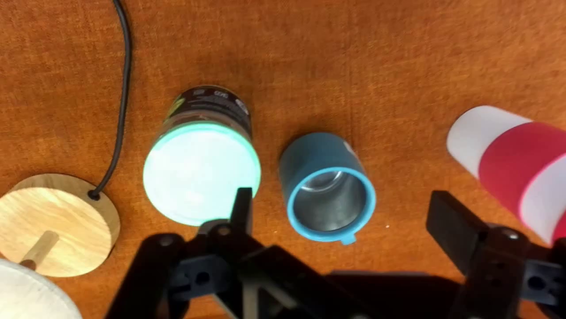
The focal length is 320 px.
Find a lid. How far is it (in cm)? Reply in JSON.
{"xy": [199, 172], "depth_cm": 24.2}
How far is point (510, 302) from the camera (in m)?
0.077
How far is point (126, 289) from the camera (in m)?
0.086
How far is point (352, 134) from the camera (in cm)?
36.3
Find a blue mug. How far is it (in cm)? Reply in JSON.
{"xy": [323, 164], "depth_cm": 28.9}
